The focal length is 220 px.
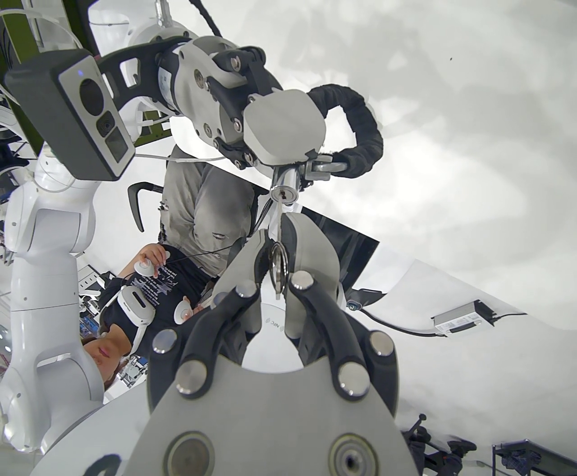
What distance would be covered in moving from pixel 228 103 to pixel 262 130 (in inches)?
1.27

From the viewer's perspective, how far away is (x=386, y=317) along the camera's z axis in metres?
1.43

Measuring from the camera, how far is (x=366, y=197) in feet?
1.32

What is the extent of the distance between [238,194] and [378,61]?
1.835ft

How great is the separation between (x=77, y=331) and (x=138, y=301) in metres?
0.44

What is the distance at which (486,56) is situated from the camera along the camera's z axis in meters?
0.22

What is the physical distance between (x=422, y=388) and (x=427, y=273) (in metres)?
1.29

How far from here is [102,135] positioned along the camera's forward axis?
119mm

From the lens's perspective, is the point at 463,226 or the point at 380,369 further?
the point at 463,226

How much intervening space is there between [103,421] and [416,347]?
1.82 meters

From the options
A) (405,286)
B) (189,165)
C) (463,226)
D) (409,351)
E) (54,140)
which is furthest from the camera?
(409,351)

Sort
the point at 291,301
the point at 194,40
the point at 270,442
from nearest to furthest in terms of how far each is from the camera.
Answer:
the point at 270,442
the point at 291,301
the point at 194,40

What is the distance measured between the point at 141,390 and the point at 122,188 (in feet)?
8.97

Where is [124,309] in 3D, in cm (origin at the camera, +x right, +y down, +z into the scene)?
(-53.0, 25.7, 70.1)

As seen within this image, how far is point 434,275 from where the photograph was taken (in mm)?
1095

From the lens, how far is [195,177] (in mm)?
786

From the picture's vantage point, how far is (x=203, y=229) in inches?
32.60

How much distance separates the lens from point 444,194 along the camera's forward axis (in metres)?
0.33

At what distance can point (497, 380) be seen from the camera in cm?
126.1

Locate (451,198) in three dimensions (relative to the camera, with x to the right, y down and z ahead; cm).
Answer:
(27.4, -5.6, 33.1)

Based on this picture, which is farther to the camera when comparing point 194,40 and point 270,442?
point 194,40

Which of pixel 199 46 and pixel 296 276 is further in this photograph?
pixel 199 46

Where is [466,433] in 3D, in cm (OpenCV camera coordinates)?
(172.6, 186.5, 174.5)
